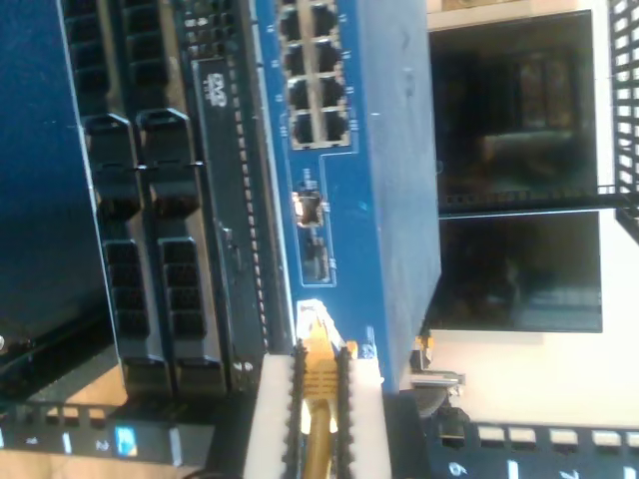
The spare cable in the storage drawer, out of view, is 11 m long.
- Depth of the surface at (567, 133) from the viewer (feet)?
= 9.3
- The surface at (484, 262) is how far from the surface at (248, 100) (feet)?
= 9.6
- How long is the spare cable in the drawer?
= 11 m
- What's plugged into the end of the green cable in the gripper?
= The cable in the gripper is yellow-orange, not green.
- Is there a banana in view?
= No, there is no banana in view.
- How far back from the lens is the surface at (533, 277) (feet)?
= 9.8
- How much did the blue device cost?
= I can't tell the blue device's price from a photo.
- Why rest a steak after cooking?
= Resting lets the meat hold on to more of its juices when it is cut.
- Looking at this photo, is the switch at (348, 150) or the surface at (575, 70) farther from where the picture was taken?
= surface at (575, 70)
